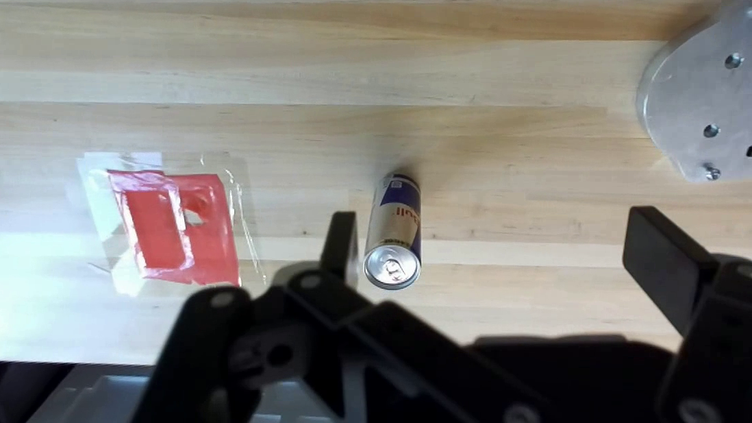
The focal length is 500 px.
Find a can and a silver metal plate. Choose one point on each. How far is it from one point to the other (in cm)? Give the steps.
Can: at (390, 266), depth ≈ 44.6 cm
Silver metal plate: at (735, 88), depth ≈ 47.5 cm
Difference in the image plane ≈ 36.5 cm
Depth difference = 47.5 − 44.6 = 2.9 cm
Distance = √(difference in the image plane² + depth difference²) = √(36.5² + 2.9²) = 36.6 cm
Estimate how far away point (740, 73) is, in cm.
46.8
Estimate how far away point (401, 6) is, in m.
0.47
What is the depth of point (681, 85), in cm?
47.6
